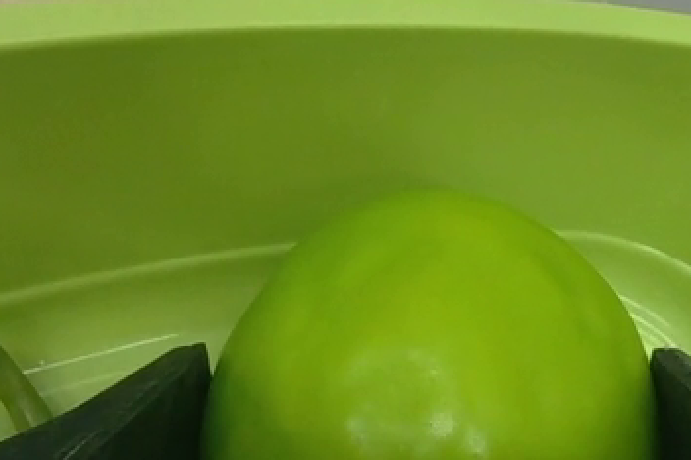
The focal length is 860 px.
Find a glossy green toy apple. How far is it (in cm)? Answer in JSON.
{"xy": [432, 409], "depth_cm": 10.5}
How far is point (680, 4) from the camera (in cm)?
22.9
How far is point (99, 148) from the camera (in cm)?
14.3
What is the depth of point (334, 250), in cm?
12.6
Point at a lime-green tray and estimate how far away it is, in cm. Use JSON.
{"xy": [46, 166], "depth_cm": 14.1}
